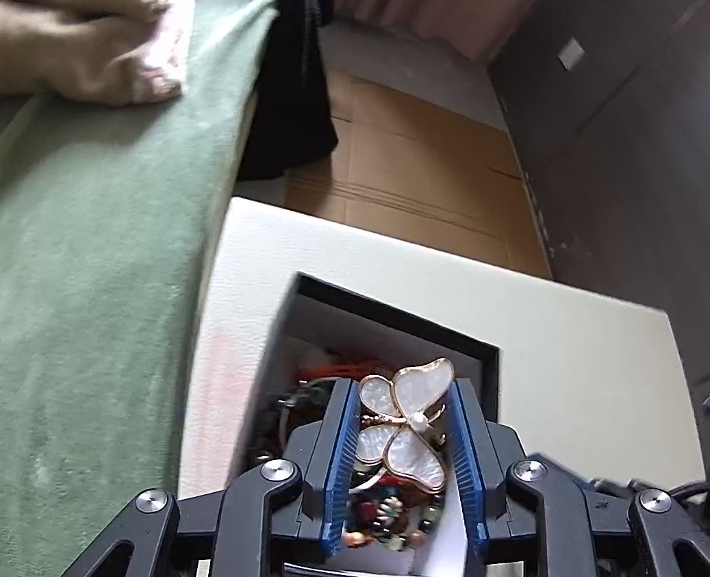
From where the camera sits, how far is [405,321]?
17.9cm

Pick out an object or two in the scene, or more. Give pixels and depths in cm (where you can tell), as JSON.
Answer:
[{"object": "open black jewelry box", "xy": [397, 332], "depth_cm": 18.4}, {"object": "green blanket", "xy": [20, 285]}]

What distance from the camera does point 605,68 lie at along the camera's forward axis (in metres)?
0.85

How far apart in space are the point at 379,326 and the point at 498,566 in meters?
0.15

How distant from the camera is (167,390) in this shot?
188mm

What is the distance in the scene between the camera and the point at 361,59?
115.9 cm

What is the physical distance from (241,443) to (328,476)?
5.6cm

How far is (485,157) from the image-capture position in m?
1.12

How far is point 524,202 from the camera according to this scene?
3.550ft

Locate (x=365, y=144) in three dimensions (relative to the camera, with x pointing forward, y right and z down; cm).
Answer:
(96.7, 2.2, -34.3)

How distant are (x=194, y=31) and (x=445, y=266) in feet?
1.01

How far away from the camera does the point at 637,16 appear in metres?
0.73

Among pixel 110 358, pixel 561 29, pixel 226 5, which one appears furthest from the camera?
pixel 561 29

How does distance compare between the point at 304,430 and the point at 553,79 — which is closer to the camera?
the point at 304,430

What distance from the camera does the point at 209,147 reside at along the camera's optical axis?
0.876ft

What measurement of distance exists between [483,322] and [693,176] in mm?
701

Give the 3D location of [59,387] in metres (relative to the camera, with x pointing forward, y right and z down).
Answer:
(0.156, -0.138, 0.045)

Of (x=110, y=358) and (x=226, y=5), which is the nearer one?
(x=110, y=358)
